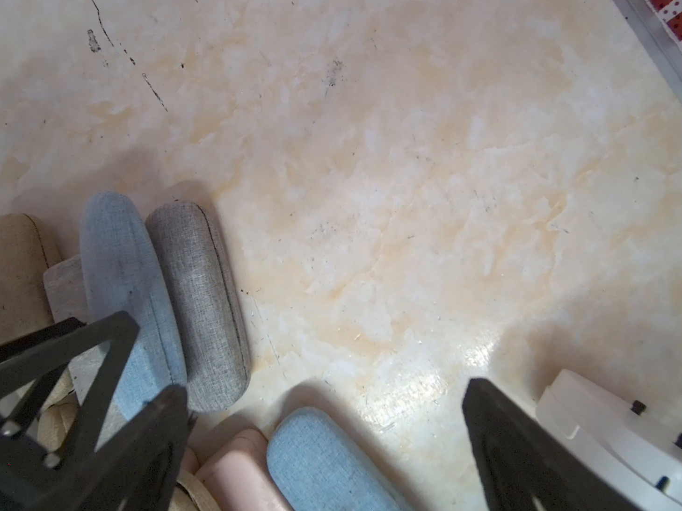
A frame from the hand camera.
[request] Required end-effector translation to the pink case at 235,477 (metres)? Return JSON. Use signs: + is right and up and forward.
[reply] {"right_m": -0.071, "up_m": -0.185, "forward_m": 0.078}
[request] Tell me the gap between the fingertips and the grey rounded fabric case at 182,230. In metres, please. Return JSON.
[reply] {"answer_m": 0.199}
